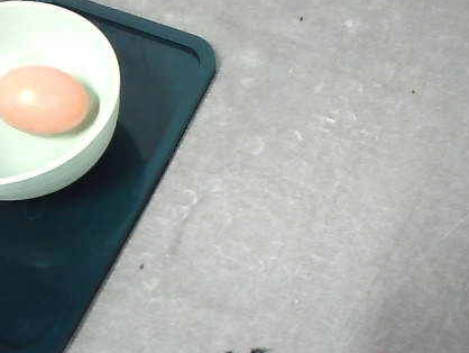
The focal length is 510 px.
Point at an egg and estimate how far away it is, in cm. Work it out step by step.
Position in the image: (39, 100)
Opposite edges: (40, 65), (40, 134)
Size in pixels = 134 − 65 = 69 px
Actual size ≈ 4.7 cm
Distance from the camera = focal length × actual size ÷ size in pixels = 510 × 4.7 ÷ 69 = 34.7 cm
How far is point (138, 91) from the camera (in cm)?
37.2
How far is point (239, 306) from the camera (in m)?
0.31
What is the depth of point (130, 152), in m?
0.35
